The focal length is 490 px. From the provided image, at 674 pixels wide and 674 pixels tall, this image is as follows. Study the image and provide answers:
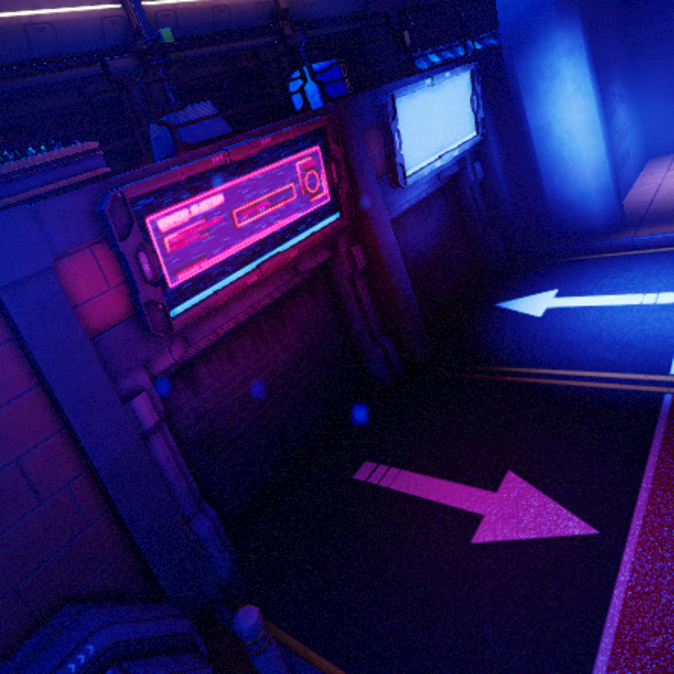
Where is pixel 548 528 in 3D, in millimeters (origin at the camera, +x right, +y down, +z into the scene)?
(2102, 1899, 5545)

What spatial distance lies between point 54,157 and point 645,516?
22.7 feet

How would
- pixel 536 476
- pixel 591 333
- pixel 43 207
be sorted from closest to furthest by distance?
pixel 43 207 < pixel 536 476 < pixel 591 333

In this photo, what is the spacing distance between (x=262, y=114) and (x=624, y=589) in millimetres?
14029

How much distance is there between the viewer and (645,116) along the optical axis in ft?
49.7

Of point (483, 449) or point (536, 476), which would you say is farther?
point (483, 449)

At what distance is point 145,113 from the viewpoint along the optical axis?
11.0 metres

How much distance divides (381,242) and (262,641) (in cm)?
573

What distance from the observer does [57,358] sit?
4.26 meters

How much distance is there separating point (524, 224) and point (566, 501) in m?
9.20

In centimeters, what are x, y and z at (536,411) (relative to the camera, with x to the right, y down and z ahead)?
(266, 95, 721)

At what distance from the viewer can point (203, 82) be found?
1255cm

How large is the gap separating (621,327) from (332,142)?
5.47 m

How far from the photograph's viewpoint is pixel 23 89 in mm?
4100

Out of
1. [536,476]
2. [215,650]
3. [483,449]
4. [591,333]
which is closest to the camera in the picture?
[215,650]

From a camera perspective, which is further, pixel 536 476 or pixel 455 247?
pixel 455 247

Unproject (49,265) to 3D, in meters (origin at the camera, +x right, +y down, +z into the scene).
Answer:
(-2.64, -0.66, 4.13)

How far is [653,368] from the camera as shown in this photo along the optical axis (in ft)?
23.8

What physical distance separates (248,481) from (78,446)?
2.96 metres

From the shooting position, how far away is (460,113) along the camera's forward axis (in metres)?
9.80

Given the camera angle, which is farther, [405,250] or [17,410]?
[405,250]

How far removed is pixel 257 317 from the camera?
23.6 feet

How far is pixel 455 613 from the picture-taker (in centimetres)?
503
